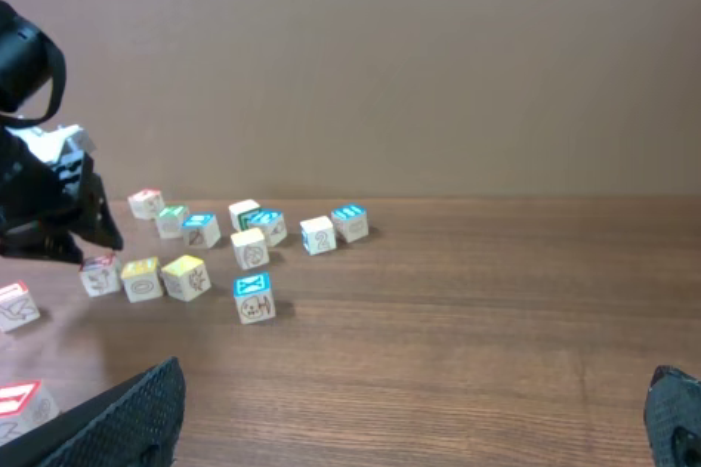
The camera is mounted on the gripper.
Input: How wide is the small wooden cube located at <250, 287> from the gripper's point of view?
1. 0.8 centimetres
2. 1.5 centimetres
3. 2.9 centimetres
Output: 3. 2.9 centimetres
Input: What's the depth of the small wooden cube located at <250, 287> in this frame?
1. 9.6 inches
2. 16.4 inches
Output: 2. 16.4 inches
